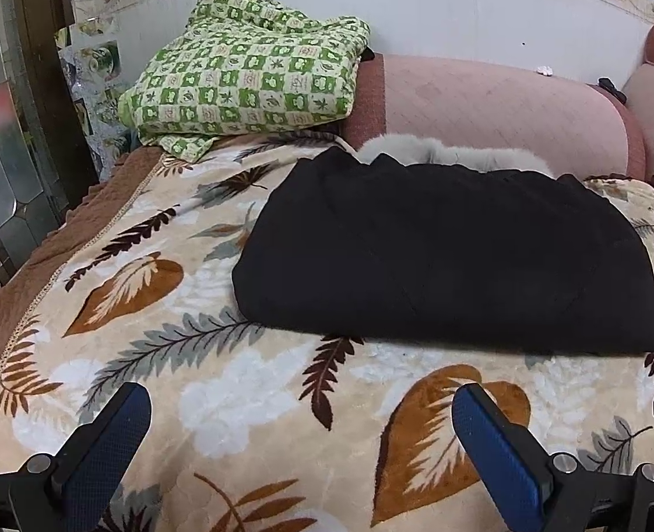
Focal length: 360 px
Checking: how far is the leaf-print blanket seen at 259,417 from my camera right now? Reply in plain English.
26.3 centimetres, roughly.
ok so the spot at pixel 497,166 and the spot at pixel 537,433, which one is further away from the camera in this shot
Reply in plain English.
The spot at pixel 497,166 is further.
Who's closer to the camera, the spot at pixel 543,324 or the spot at pixel 289,482? Reply in plain English.
Looks like the spot at pixel 289,482.
